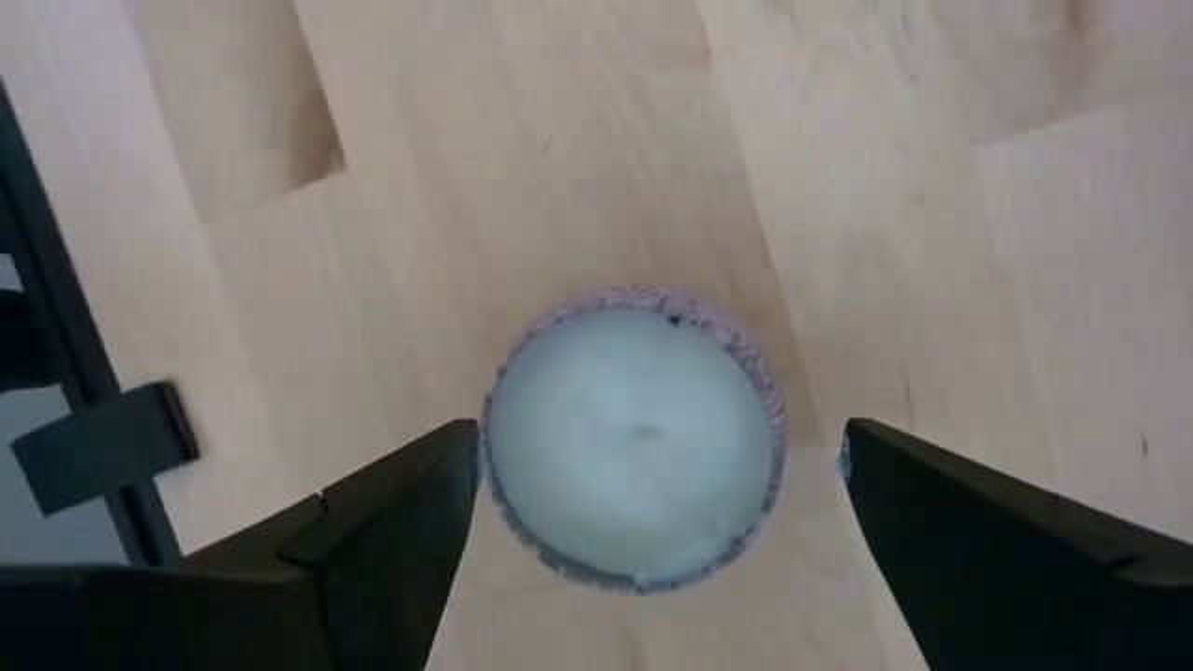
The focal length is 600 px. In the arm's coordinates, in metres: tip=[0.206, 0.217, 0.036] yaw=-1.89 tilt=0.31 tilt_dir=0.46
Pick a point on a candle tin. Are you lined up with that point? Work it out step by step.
Candle tin: at (634, 438)
Going straight down, the gripper lands at: (665, 428)
Offset right in the image ≈ -0.006 m
Offset up in the image ≈ -0.003 m
Image right, in the arm's axes = (cos(yaw), sin(yaw)) = (cos(-1.89), sin(-1.89)) = (-0.314, -0.949)
Image up, in the arm's axes = (-sin(yaw), cos(yaw)) = (0.949, -0.314)
Move = offset right · image right + offset up · image up = -0.006 · (-0.314, -0.949) + (-0.003) · (0.949, -0.314) = (-0.001, 0.007) m
Goal = tip + move = (0.206, 0.217) + (-0.001, 0.007) = (0.205, 0.224) m
Distance to move = √((-0.001)² + 0.007²) = 0.007 m
Lined up (within 0.02 m)? 0.007 < 0.02, so yes
